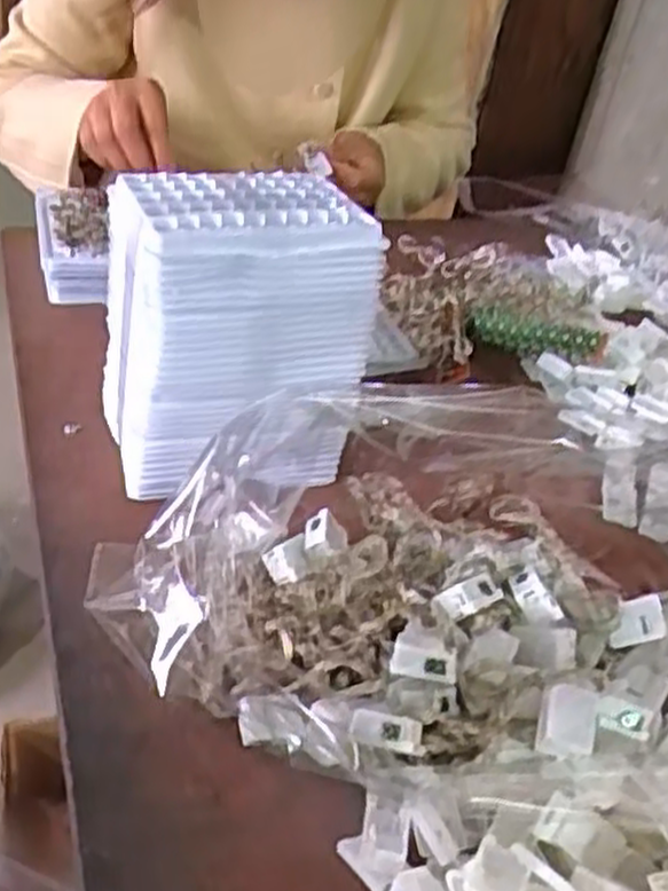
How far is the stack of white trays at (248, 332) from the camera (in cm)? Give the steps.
Edge pixels: (167, 172), (167, 498)
Actual span ≈ 18.9 cm
Span in pixels = 498 − 172 = 326 px
Focal length ≈ 920 px
Distance from the camera = focal length × actual span ÷ span in pixels = 920 × 18.9 ÷ 326 = 53.3 cm
